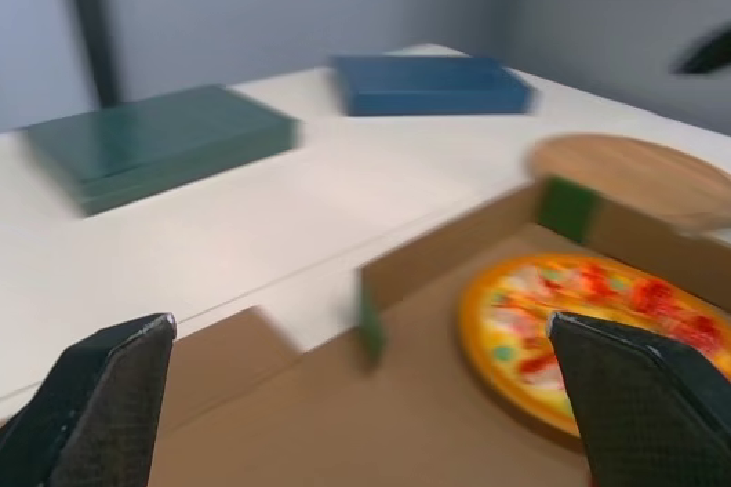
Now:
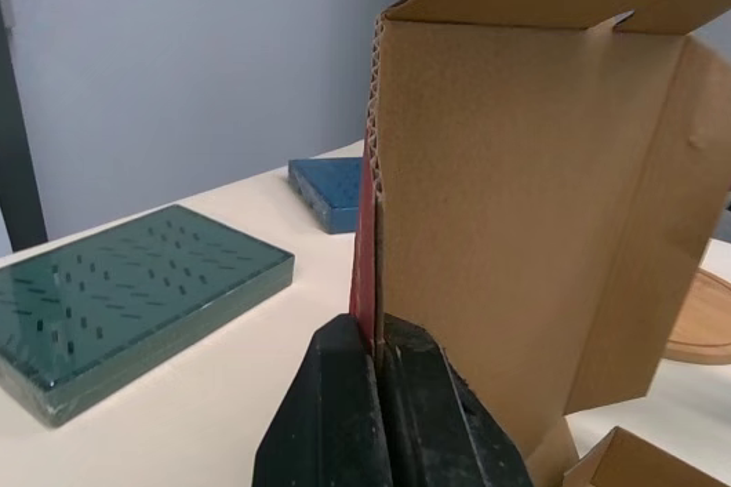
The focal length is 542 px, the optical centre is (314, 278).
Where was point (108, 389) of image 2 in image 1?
[130, 197]
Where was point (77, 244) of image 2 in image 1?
[133, 104]
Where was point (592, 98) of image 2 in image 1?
out of view
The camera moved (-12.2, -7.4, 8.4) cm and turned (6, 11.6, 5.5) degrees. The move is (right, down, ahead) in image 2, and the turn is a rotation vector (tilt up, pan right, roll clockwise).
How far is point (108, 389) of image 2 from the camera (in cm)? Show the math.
Match in image 1: (130, 197)
Lens distortion: small
With the camera's turn undone = (130, 197) rotated by (-6, -11.6, -5.5) degrees = (-6, 274)
Shift in y = 274 − 389 = -115 px
Pixels from centre = 274 − 278 = -4 px
Depth = (focal length × move down − pixels from centre × move ahead) / shift = (542 × (-7.4) − (-4) × 8.4) / (-115) = (-4010.8 − (-33.6)) / (-115) = -3977.2 / (-115) = 34.6 cm
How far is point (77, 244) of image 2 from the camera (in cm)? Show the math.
Match in image 1: (133, 104)
Lens distortion: small
With the camera's turn undone = (133, 104) rotated by (-6, -11.6, -5.5) degrees = (-7, 176)
Shift in x = -7 − 77 = -84 px
Pixels from centre = -7 − 314 = -321 px
Depth = (focal length × move right − pixels from centre × move ahead) / shift = (542 × (-12.2) − (-321) × 8.4) / (-84) = (-6612.4 − (-2696.4)) / (-84) = -3916 / (-84) = 46.6 cm
